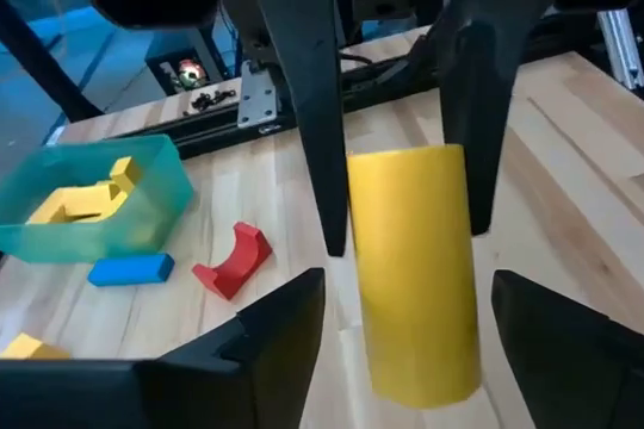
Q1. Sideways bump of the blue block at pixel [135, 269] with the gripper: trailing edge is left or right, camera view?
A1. Right

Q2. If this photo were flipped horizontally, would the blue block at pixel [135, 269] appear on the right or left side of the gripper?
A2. Right

